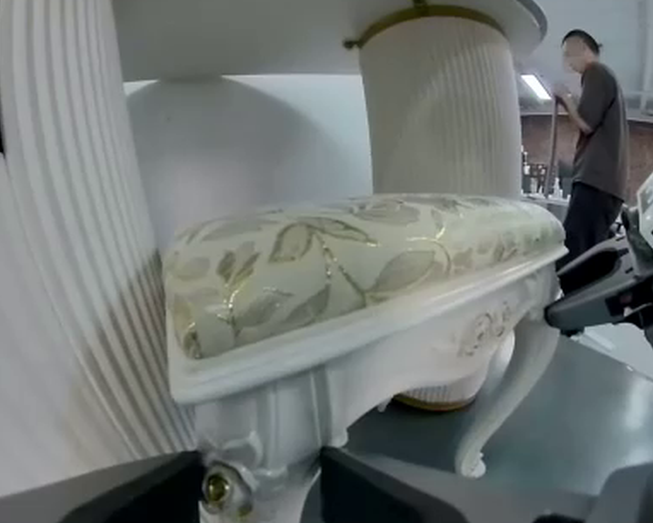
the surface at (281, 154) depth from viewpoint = 26 inches.
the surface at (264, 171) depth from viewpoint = 25 inches.
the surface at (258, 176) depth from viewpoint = 25 inches.
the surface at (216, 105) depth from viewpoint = 21 inches.
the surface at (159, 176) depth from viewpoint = 19 inches.
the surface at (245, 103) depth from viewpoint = 23 inches.
